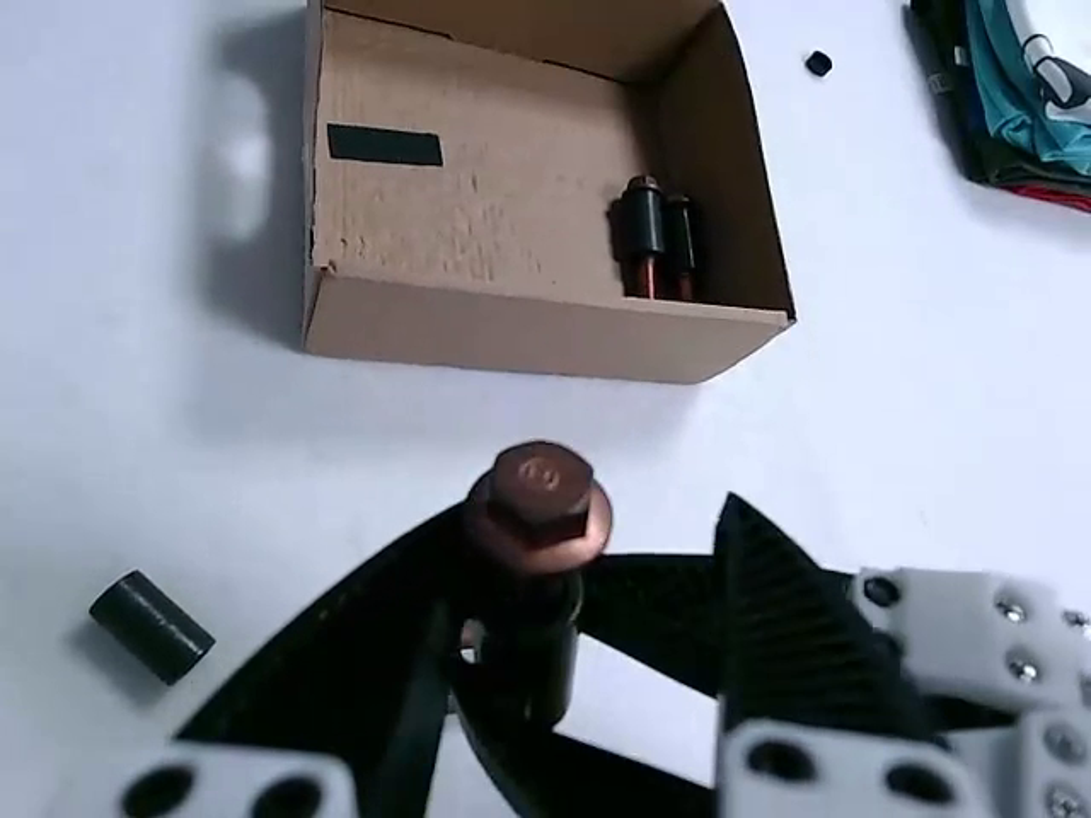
the loose sleeve at pixel x=150, y=626 overall length - 35mm
depth at the box at pixel x=496, y=190 - 366mm
depth to the bolt at pixel x=541, y=495 - 110mm
